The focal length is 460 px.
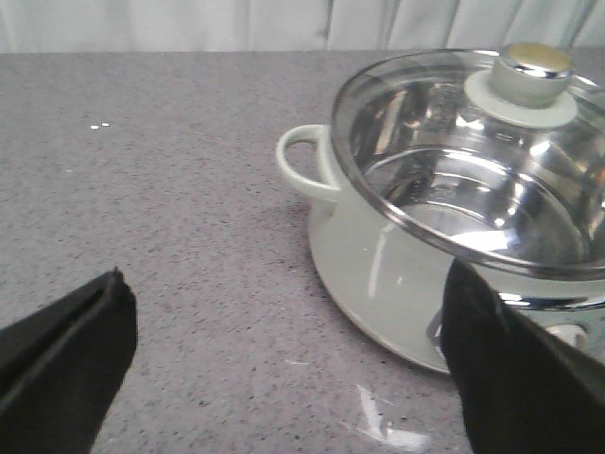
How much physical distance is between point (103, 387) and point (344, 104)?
0.279 meters

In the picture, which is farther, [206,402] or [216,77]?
[216,77]

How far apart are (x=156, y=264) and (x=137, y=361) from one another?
3.44 inches

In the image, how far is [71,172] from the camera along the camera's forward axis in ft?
1.536

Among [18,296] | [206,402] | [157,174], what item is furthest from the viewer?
[157,174]

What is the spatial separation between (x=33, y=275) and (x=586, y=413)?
407mm

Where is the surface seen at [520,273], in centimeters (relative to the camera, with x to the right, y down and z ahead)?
(11.2, 3.5, 24.2)

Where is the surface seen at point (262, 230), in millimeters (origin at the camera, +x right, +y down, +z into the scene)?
(-38, 22, 429)

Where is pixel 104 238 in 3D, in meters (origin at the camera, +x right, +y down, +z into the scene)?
(-0.175, 0.029, 0.410)

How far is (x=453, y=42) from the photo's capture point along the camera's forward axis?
72.3 cm

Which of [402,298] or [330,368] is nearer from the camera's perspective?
[402,298]

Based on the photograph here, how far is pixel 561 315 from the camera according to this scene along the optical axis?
0.254 m

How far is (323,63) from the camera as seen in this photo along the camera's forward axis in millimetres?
666

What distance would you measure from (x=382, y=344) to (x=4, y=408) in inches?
11.38

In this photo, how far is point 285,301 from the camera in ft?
1.231

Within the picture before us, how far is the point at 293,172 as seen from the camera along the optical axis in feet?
0.982

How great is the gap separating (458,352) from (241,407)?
250 millimetres

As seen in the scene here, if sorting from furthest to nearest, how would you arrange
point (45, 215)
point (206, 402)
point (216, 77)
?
point (216, 77)
point (45, 215)
point (206, 402)

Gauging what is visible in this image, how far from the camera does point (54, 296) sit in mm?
366

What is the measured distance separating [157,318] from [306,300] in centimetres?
11.7

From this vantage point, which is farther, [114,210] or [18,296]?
[114,210]

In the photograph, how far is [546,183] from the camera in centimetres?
38.5

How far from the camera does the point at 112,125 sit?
529mm
